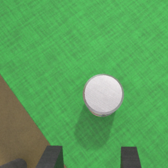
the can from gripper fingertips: 205 millimeters
